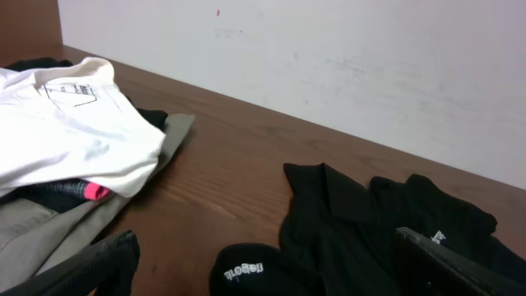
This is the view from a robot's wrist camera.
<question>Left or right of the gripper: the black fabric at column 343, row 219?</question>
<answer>Right</answer>
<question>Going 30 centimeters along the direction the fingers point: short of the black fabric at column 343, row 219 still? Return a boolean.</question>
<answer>False</answer>
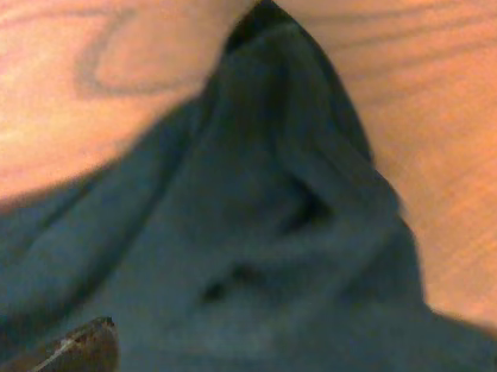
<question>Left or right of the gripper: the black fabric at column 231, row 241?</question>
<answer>Left</answer>
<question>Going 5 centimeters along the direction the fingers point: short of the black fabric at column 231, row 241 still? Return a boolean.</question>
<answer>True</answer>
